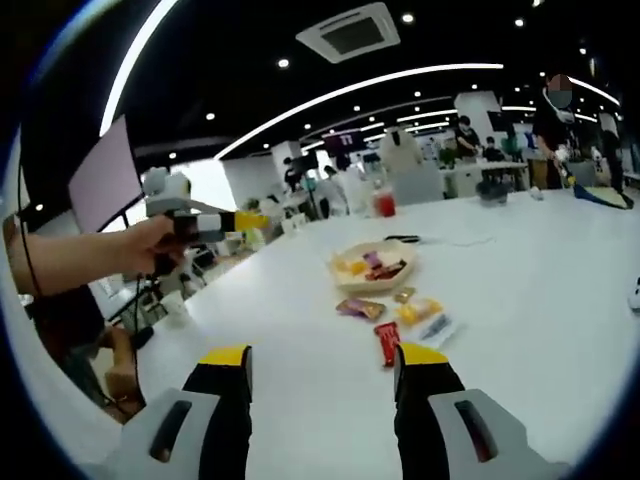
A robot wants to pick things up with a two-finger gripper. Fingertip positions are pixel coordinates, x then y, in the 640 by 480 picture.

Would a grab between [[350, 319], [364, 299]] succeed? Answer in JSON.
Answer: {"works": true}

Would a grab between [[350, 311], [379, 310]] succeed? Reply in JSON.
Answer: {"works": false, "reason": "too_narrow"}

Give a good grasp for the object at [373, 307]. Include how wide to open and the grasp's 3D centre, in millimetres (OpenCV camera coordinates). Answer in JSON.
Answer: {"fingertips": [[353, 321], [371, 299]], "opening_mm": 62, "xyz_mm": [68, 109, 357]}

